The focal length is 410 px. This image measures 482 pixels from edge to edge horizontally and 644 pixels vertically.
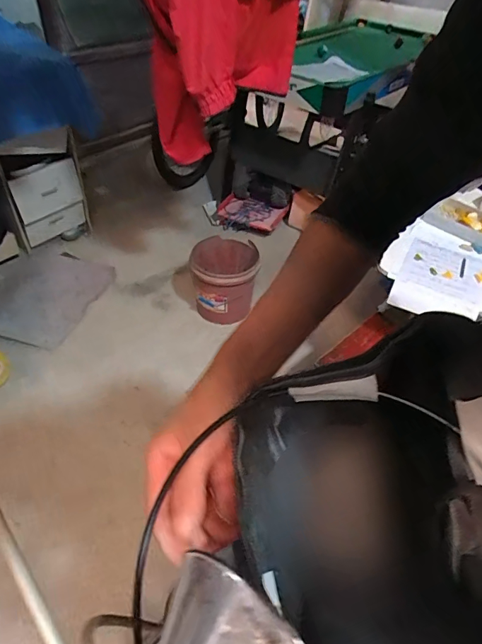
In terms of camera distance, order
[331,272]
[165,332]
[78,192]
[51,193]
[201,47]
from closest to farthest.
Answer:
[331,272], [201,47], [165,332], [51,193], [78,192]

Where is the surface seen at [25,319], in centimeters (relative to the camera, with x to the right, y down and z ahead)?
(-82.3, -0.9, 157.3)

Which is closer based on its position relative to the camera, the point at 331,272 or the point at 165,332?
the point at 331,272

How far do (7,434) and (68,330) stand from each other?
506 mm

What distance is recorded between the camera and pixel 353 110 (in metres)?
1.683

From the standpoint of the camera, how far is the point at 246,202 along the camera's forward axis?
2.339 meters

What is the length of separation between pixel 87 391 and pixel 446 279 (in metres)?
1.170

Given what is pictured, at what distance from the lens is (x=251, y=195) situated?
7.730 feet

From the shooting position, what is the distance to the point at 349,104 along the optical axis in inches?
64.47

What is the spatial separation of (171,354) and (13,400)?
1.778ft

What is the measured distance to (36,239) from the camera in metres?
1.978

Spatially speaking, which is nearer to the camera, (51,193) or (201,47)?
(201,47)

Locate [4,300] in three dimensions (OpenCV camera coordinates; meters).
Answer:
(-0.893, -0.081, 1.558)

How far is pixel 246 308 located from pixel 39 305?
2.682ft

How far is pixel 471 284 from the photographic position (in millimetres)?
1097

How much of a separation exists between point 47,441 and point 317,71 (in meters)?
1.622

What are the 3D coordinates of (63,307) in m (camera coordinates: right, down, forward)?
(-0.732, -0.060, 1.698)

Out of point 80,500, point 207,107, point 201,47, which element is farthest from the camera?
point 80,500

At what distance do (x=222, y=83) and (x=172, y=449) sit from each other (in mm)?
893

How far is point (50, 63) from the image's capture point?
195.9cm

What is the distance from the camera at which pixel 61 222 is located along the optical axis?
80.92 inches

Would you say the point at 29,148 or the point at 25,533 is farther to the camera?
the point at 29,148

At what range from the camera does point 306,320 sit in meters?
0.348
